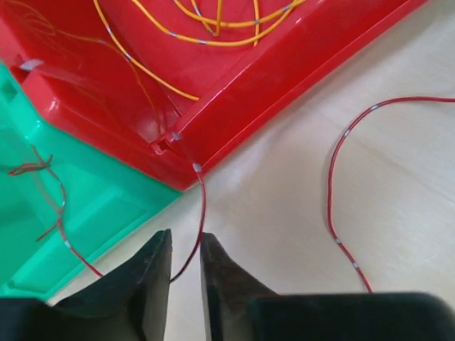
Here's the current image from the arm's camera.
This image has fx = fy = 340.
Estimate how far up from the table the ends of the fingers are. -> 1.2 inches
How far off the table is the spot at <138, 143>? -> 2.0 inches
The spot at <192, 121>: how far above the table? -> 1.7 inches
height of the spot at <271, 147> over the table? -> 0.0 inches
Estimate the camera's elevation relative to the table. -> 6.3 inches
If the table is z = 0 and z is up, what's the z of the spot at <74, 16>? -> 1.4 inches
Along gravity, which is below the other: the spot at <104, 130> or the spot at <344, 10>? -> The spot at <344, 10>
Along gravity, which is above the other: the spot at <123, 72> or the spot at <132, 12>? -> The spot at <123, 72>
